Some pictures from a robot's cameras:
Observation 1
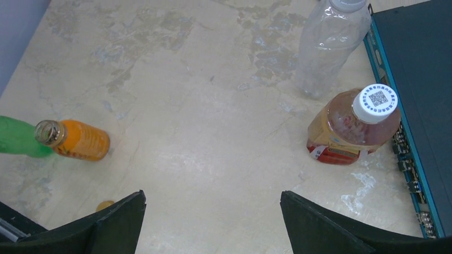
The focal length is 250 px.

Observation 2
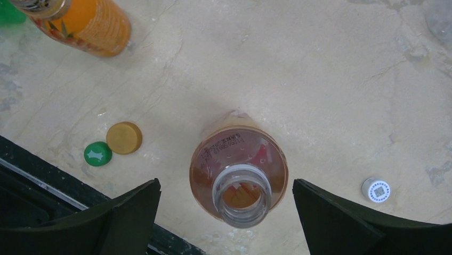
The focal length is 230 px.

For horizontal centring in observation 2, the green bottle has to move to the right.
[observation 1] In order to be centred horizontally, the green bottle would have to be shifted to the right.
